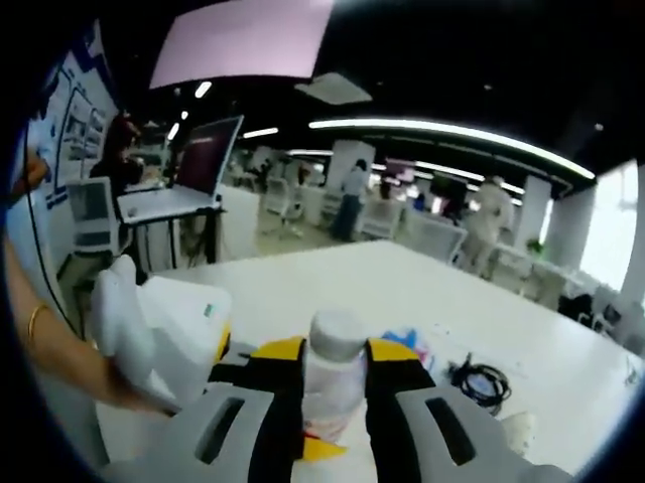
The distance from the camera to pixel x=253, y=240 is 2008 millimetres.
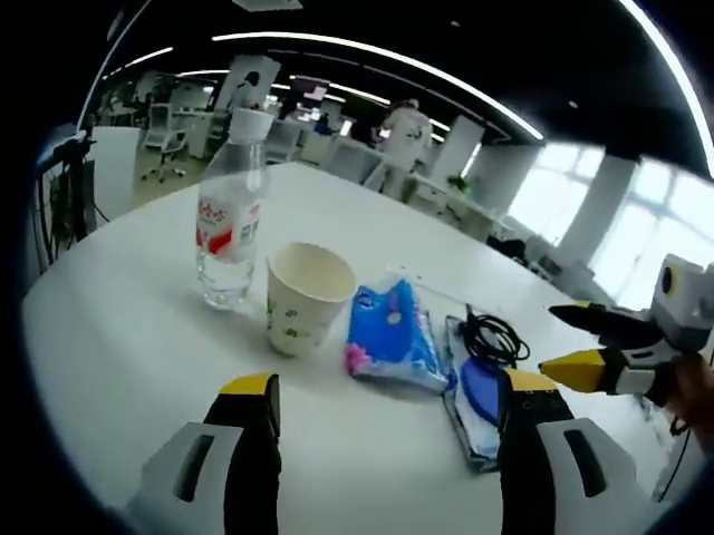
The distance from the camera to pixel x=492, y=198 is 4377 millimetres.
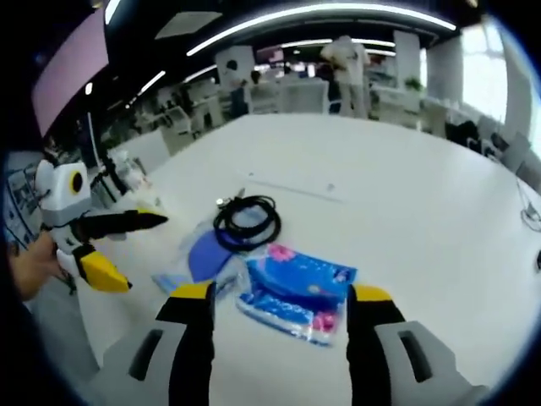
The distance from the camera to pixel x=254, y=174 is 436 millimetres.
